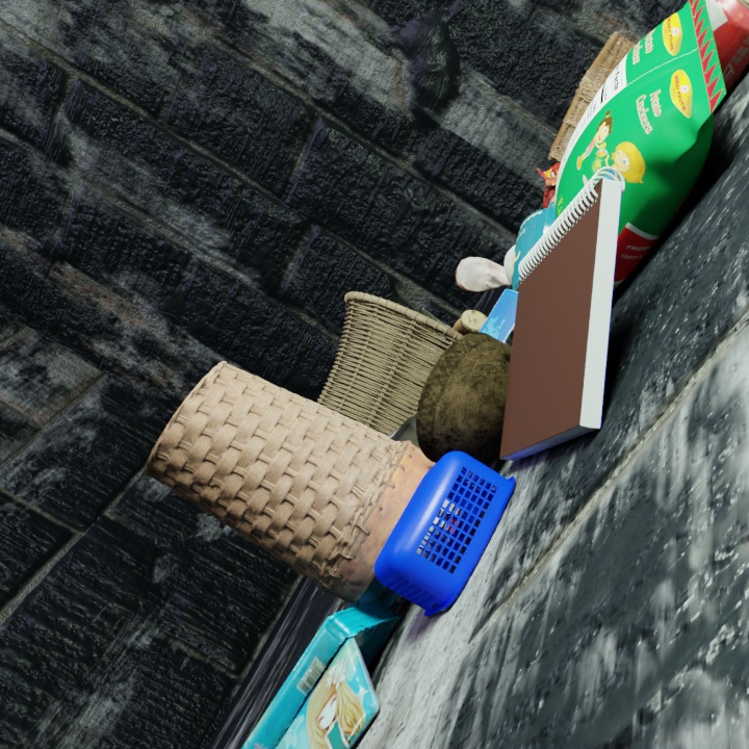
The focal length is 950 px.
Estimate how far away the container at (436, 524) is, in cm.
73.1
